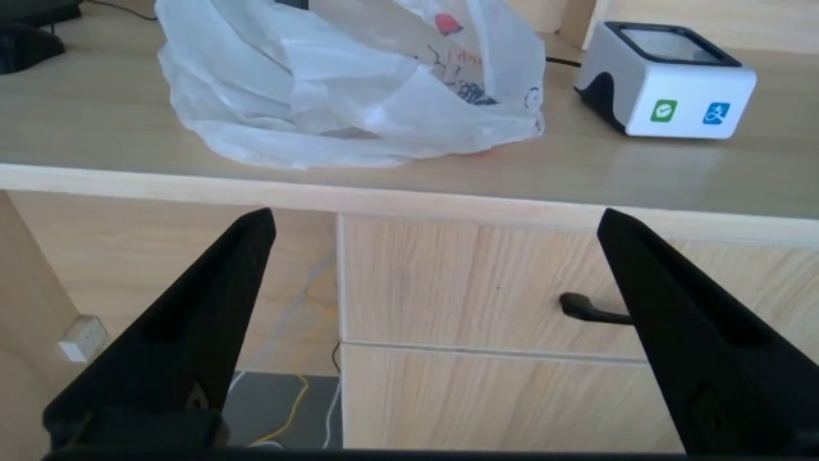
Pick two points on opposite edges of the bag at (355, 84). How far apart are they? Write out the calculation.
Real size ~ 27.2 cm
Edges: (169, 84), (543, 84)
Apparent size = 543 - 169 = 374 px
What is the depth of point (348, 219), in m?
0.269
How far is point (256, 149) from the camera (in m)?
0.255
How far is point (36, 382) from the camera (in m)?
0.949
